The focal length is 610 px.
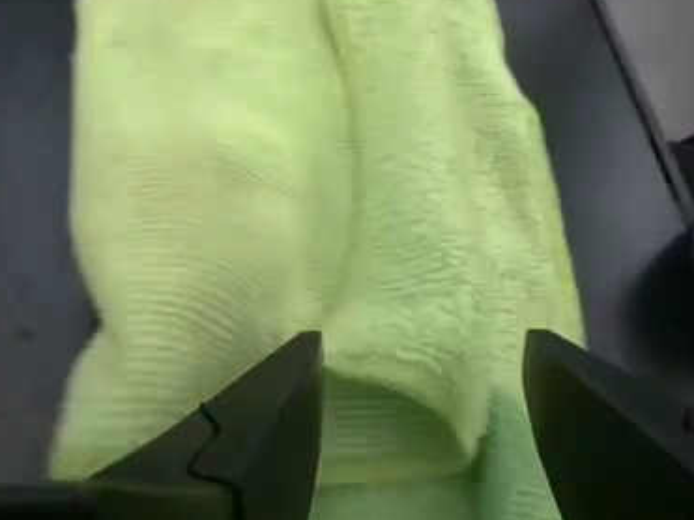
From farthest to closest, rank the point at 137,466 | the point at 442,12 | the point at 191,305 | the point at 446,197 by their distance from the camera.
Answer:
the point at 442,12, the point at 446,197, the point at 191,305, the point at 137,466

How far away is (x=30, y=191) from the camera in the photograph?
138 mm

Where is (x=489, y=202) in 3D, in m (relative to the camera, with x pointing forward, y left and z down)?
(0.160, -0.038, -0.015)

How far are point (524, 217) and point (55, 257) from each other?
11.5cm

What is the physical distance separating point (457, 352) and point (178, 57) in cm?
9.2

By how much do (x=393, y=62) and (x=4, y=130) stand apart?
0.317 feet

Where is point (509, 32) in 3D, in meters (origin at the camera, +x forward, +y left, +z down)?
(0.217, -0.059, -0.083)

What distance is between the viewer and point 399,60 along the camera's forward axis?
162 millimetres

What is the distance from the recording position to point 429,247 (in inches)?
5.15

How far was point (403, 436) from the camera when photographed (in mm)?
120

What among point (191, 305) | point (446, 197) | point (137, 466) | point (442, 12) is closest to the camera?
point (137, 466)

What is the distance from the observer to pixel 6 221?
133mm

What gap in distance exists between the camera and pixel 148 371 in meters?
0.10

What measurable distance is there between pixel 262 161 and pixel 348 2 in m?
0.07

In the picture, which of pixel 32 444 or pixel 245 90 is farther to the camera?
pixel 245 90

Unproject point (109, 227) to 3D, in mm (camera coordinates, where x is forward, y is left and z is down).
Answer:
(116, 45, -6)

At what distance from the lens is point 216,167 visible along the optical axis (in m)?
0.13

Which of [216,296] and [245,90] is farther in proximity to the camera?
[245,90]

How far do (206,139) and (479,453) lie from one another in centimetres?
8.8

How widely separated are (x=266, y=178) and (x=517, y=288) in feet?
0.22

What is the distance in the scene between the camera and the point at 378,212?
136 millimetres

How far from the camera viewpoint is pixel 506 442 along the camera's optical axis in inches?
4.97

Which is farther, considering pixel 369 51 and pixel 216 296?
pixel 369 51
